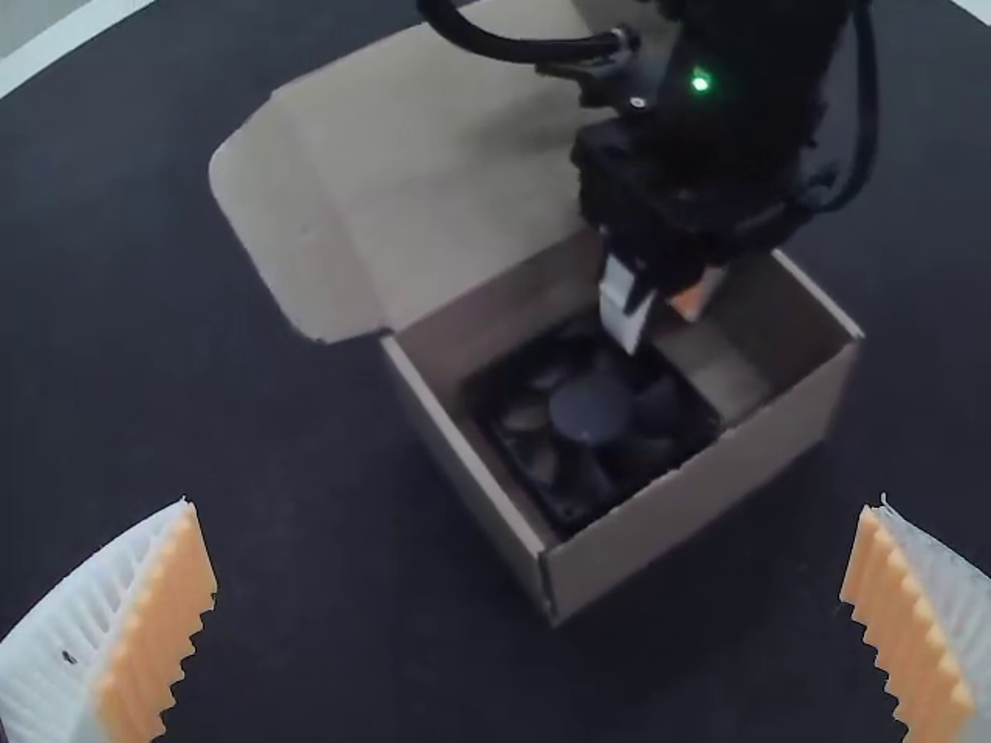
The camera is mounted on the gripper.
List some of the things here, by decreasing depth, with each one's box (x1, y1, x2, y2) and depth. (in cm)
1. black cooling fan: [466, 316, 720, 534], 40.8 cm
2. open cardboard box: [211, 0, 862, 622], 38.1 cm

